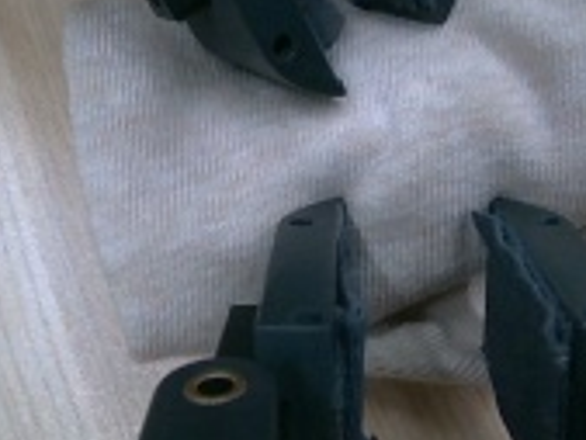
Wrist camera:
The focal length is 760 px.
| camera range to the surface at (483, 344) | 9.0cm. |
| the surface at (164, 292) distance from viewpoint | 9.6cm. |
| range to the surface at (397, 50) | 10.2cm. |
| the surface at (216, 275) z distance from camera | 9.2cm. |
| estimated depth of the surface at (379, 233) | 9.0cm. |
